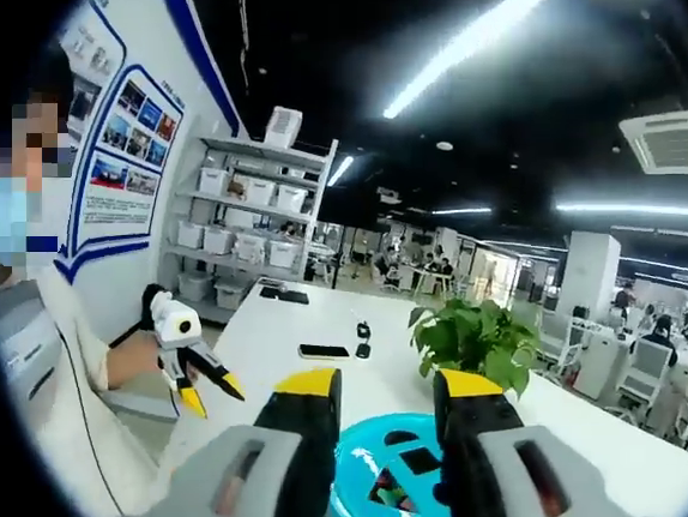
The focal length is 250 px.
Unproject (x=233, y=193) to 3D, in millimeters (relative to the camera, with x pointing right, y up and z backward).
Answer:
(-1616, 912, -3291)

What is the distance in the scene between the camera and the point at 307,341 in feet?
2.84

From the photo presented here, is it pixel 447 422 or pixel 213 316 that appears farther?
pixel 213 316

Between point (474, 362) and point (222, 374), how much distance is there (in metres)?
0.52

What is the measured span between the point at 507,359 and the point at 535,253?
5809 mm

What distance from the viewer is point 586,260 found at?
332.1 centimetres

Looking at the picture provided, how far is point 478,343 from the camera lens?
492mm

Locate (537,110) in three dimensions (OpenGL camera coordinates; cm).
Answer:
(177.4, 143.5, -154.5)

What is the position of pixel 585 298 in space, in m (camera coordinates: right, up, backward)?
(4.660, -0.804, -3.167)

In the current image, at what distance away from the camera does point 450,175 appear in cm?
395.8

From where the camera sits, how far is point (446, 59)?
134.2 cm

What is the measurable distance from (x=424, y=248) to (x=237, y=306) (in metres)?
5.16

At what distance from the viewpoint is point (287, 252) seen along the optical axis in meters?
2.48

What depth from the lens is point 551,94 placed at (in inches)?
48.40

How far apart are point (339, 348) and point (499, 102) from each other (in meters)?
2.53

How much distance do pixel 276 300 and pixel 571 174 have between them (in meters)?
3.70

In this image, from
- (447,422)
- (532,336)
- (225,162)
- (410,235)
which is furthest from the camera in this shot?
(410,235)

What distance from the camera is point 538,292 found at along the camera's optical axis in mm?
4356

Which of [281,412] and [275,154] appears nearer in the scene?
[281,412]

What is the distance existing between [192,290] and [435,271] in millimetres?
5486

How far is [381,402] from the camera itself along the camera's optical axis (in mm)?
565

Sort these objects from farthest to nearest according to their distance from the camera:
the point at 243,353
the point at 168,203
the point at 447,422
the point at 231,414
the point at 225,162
the point at 225,162, the point at 168,203, the point at 243,353, the point at 231,414, the point at 447,422

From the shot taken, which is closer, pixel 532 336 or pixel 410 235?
pixel 532 336
